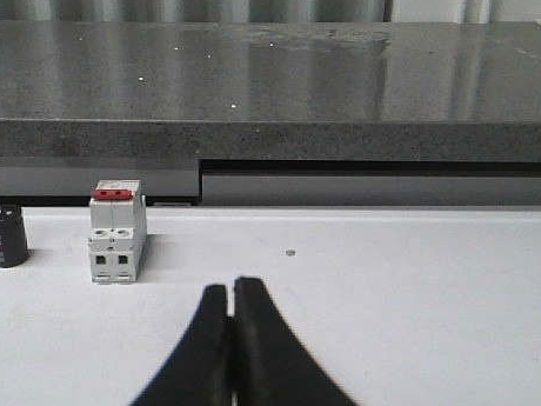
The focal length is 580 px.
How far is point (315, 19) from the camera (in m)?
1.075
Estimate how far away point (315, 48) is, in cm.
86.2
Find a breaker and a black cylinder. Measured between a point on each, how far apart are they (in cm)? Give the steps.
Breaker: pixel (118, 201), depth ≈ 46.0 cm
Black cylinder: pixel (5, 228), depth ≈ 47.7 cm
Offset in the image plane ≈ 9.8 cm
Depth offset = 47.7 - 46.0 = 1.7 cm
Straight-line distance = sqrt(offset in the image plane^2 + depth offset^2) = sqrt(9.8^2 + 1.7^2) = 9.9 cm
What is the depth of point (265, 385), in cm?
7.6
